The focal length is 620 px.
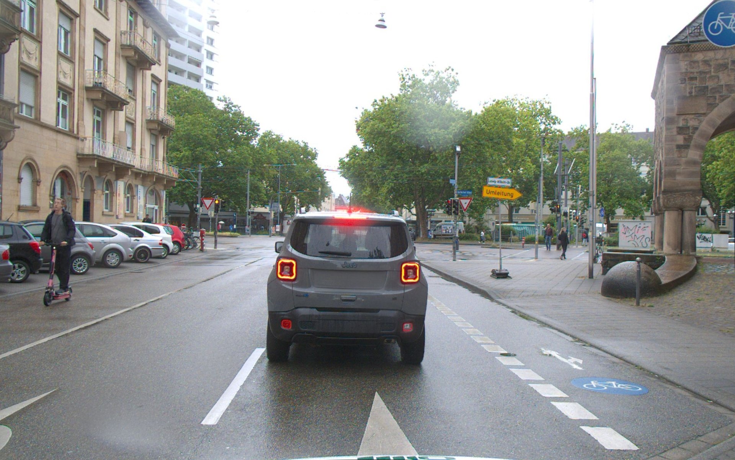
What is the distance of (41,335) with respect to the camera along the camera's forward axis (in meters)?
8.62

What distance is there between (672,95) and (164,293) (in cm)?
1559

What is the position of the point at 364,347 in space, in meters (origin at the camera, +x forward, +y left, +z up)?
(6.45, 0.10, -1.21)

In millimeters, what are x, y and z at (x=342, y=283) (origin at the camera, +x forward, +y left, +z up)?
(6416, 328, -570)

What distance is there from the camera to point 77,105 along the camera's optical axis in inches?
1274

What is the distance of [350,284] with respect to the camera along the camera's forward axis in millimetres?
6452

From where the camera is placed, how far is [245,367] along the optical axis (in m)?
6.33

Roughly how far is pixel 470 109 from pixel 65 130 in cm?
5025

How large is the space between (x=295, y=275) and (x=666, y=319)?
288 inches

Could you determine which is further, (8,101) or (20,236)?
(8,101)

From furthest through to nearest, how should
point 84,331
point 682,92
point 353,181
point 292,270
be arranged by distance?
point 353,181 → point 682,92 → point 84,331 → point 292,270

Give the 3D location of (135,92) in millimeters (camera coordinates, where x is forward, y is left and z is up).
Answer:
(41168, 15832, 8479)

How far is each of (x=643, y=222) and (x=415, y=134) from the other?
35.7 m

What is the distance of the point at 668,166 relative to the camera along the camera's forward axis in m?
18.9

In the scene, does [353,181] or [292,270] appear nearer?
[292,270]

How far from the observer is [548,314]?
11.6 m

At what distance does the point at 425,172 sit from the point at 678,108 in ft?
180

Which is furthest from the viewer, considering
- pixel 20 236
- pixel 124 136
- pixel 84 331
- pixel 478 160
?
pixel 478 160

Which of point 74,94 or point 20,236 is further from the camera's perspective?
point 74,94

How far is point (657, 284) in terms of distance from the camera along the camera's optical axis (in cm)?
1360

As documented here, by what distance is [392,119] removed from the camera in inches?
2953

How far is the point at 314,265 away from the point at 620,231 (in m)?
40.6

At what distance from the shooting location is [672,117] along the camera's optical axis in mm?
18825
